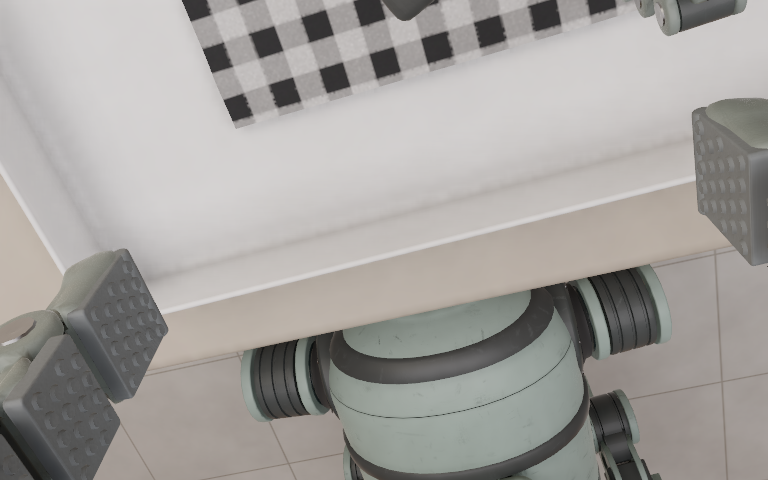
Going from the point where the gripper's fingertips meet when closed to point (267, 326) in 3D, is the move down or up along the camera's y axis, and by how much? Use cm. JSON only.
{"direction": "down", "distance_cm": 5.9}

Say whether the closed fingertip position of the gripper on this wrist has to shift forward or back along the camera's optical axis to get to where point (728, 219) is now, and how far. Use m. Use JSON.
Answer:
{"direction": "back", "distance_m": 0.020}

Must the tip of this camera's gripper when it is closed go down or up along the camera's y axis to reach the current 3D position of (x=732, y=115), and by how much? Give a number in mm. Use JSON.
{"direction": "up", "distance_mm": 19}

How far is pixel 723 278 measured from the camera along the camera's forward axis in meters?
1.290

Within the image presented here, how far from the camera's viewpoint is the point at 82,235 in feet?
1.359

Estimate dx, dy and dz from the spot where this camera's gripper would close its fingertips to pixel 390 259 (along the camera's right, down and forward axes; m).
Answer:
(-0.001, 0.015, 0.292)

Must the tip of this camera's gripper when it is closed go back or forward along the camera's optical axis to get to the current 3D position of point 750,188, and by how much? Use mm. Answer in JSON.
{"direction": "back", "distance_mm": 31}

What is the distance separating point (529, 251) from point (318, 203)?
13.2 centimetres

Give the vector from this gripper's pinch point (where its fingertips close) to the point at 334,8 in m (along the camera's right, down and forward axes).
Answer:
(-0.030, -0.114, 0.212)

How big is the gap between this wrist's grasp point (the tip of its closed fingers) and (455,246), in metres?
0.290

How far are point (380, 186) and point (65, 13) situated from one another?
188 millimetres

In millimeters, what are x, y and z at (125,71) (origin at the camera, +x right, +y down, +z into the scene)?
(-138, -90, 382)

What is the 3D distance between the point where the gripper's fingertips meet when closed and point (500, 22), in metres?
0.245

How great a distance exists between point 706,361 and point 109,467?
1251mm

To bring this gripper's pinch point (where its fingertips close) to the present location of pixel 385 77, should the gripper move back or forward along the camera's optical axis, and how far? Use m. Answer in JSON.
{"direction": "forward", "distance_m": 0.227}

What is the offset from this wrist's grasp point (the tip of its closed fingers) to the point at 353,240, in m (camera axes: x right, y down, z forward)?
(-0.022, 0.003, 0.256)

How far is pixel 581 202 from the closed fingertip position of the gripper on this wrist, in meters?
0.239

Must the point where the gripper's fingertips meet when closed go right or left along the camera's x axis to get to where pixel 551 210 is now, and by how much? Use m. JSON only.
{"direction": "right", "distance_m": 0.082}

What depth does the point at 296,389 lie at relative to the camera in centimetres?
75.6

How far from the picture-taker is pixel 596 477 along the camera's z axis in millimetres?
782
